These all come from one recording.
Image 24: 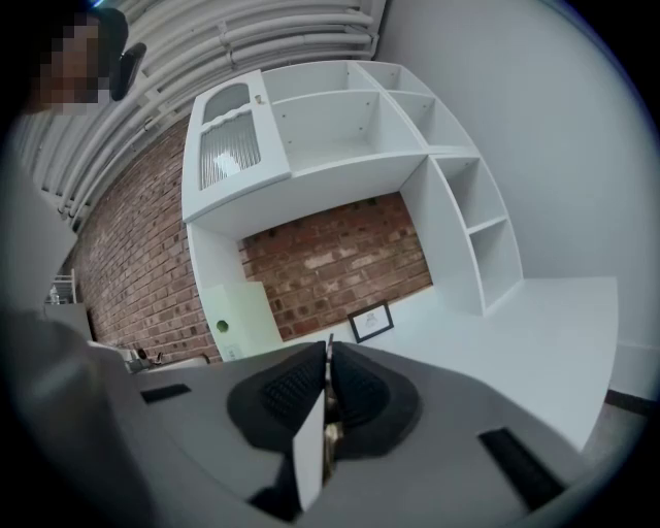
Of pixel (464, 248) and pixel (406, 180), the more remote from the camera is pixel (406, 180).
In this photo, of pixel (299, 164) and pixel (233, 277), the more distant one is pixel (299, 164).
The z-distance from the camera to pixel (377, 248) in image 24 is 65 cm.
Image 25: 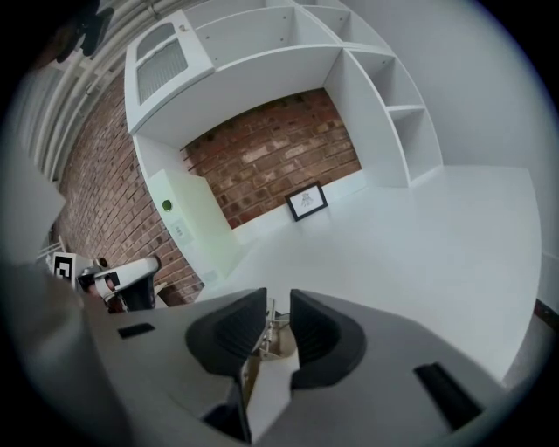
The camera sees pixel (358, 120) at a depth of 38 cm.
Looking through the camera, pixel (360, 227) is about 28 cm away.
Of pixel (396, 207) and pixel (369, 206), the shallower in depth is pixel (396, 207).
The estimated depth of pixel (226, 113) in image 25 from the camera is 40 cm.
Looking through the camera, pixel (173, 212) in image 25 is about 26 cm away.
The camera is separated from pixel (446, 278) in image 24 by 49 cm.
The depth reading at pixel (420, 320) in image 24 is 52 cm.
